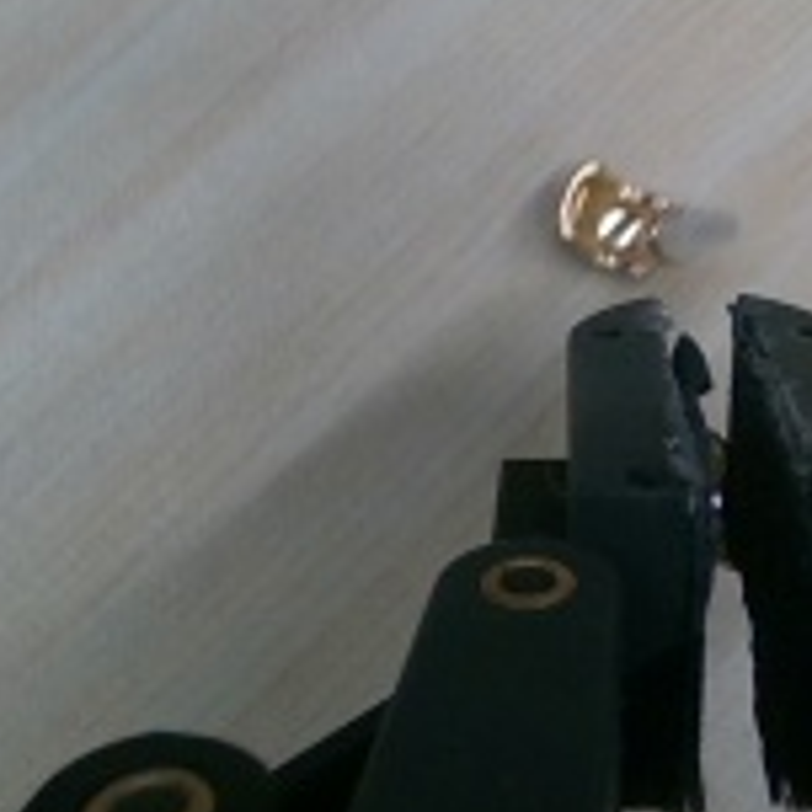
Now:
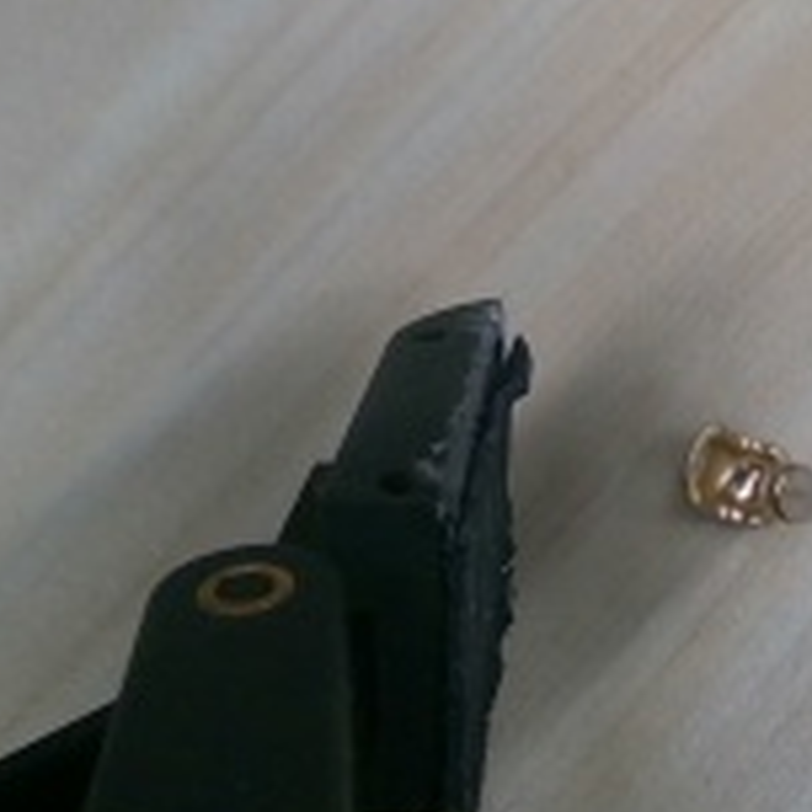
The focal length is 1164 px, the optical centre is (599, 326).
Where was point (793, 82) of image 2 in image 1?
out of view
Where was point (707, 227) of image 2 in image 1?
out of view
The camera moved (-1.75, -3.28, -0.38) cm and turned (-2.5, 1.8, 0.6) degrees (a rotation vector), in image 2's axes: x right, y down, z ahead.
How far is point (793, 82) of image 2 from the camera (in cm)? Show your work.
In image 1: out of view, so can't triangulate
Depth ≈ 13.9 cm
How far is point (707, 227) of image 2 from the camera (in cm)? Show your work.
In image 1: out of view, so can't triangulate
Depth ≈ 13.5 cm
